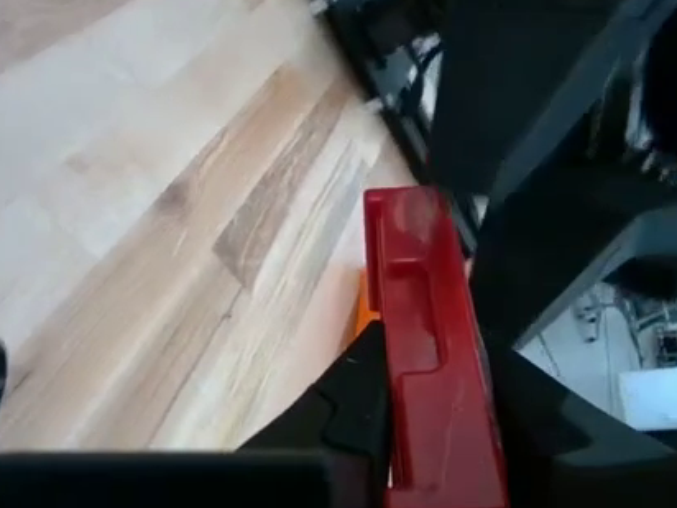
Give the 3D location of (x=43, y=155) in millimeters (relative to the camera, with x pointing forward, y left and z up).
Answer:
(254, 136, 46)

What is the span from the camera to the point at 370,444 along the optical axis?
6.1cm

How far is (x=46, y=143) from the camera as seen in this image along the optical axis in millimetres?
257

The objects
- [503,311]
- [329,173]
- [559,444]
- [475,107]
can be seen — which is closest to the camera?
[559,444]

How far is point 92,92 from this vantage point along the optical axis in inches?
11.12

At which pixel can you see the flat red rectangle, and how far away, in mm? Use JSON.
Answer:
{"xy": [426, 350], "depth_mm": 78}

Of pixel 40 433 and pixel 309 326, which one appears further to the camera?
pixel 309 326

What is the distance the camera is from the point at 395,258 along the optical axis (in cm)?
9.0

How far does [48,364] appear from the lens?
0.776ft

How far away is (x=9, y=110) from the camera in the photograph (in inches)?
9.67

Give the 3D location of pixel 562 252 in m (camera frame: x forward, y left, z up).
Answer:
(0.118, -0.051, 0.000)

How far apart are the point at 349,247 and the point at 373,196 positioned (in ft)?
1.16

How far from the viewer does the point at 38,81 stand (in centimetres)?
26.0

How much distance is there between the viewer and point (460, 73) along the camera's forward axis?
8.3 cm

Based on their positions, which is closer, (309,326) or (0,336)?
(0,336)

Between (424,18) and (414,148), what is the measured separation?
0.14 metres

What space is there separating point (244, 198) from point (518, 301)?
0.27 m

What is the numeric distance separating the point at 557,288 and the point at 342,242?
339 mm
